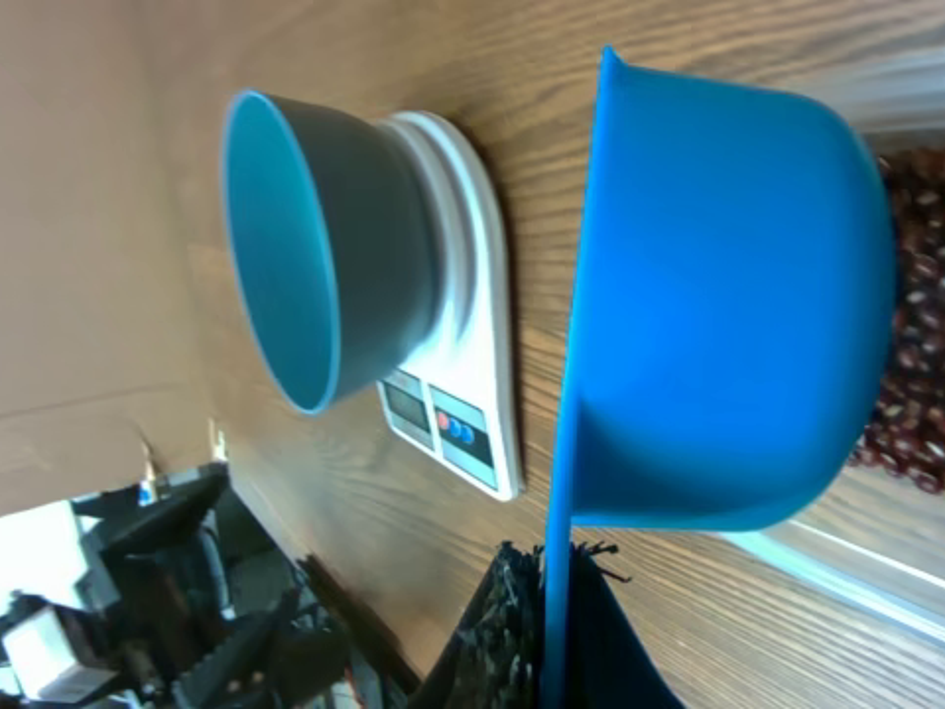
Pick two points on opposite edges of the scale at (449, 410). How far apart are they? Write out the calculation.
True size ≈ 21.7 cm
Edges: (429, 113), (452, 468)
Size in the image = sqrt((452 - 429)^2 + (468 - 113)^2) = 356 px
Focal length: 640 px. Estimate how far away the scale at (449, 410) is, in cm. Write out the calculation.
Depth = focal length * true size / size in the image = 640 * 21.7 / 356 = 39.0 cm
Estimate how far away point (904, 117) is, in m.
0.187
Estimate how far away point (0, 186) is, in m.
0.864
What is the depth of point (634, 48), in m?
0.257
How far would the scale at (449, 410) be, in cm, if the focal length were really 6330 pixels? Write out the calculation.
Depth = focal length * true size / size in the image = 6330 * 21.7 / 356 = 385.8 cm
